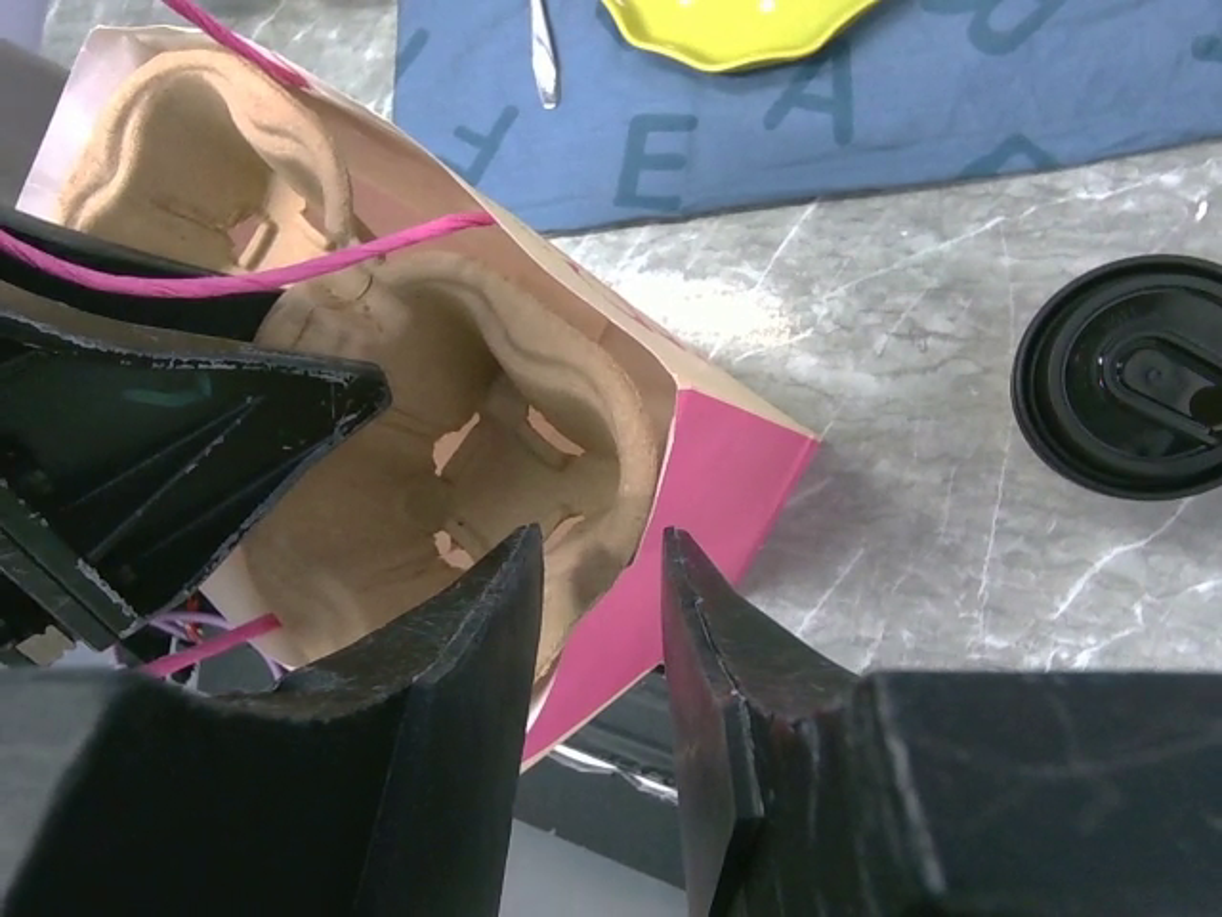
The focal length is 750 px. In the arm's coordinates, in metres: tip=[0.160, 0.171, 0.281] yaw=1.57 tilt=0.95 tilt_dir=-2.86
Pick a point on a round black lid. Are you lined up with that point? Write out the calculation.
Round black lid: pixel (1117, 363)
Where the gripper would land if lowered vertically: (629, 540)
Offset right in the picture ≈ 0.125 m
Offset up in the picture ≈ 0.054 m
Picture right, in the arm's axes = (cos(yaw), sin(yaw)) = (cos(1.57), sin(1.57)) = (0.001, 1.000)
Picture up, in the arm's axes = (-sin(yaw), cos(yaw)) = (-1.000, 0.001)
Move = offset right × picture right + offset up × picture up = 0.125 × (0.001, 1.000) + 0.054 × (-1.000, 0.001) = (-0.054, 0.125) m
Target = tip + move = (0.160, 0.171) + (-0.054, 0.125) = (0.106, 0.296) m
Length of the move = √((-0.054)² + 0.125²) = 0.136 m
Lined up (within 0.02 m)? 0.136 ≥ 0.02, so no
